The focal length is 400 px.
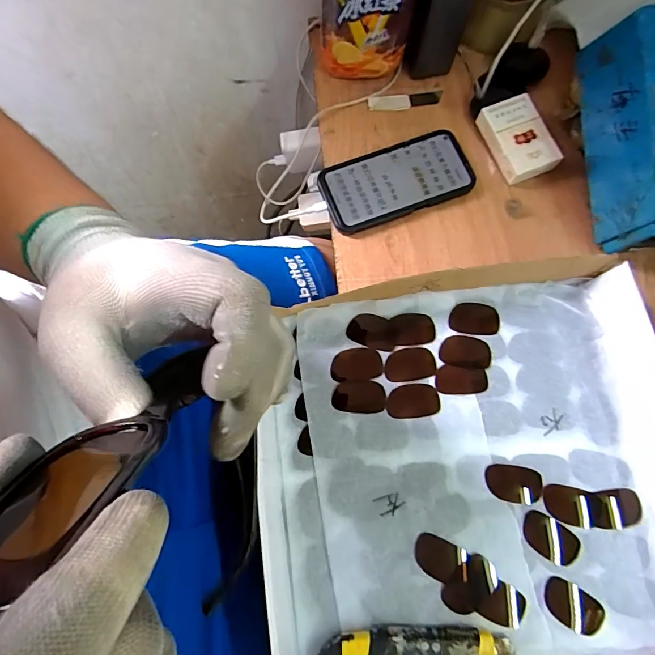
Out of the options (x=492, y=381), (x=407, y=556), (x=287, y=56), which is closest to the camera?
(x=407, y=556)

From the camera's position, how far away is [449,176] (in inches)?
17.76

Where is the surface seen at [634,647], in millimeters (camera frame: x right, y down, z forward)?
(253, 264, 334)

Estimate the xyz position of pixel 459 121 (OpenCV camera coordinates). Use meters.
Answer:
(0.155, -0.243, 0.477)

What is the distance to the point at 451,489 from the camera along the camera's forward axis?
1.210 ft

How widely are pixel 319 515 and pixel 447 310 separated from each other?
229 mm

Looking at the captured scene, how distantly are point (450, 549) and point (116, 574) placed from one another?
333 millimetres

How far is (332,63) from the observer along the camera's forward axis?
18.63 inches

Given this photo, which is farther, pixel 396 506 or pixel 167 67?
pixel 167 67

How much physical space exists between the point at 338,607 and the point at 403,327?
252mm

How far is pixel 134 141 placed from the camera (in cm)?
70.7

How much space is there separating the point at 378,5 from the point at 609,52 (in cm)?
22.3

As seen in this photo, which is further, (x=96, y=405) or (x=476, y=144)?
(x=476, y=144)

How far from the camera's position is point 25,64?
0.553m

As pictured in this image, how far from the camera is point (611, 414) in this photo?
0.380m

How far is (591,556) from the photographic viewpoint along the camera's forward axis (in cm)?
35.3

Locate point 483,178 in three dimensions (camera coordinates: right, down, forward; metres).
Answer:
(0.176, -0.168, 0.458)

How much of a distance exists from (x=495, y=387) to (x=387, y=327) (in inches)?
4.67

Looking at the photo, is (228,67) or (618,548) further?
(228,67)

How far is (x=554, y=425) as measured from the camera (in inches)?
15.06

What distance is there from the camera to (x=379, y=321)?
400mm

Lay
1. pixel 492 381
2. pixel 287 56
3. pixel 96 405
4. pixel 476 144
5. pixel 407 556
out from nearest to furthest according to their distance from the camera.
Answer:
pixel 96 405 < pixel 407 556 < pixel 492 381 < pixel 476 144 < pixel 287 56

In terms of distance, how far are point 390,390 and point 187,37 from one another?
1.766ft
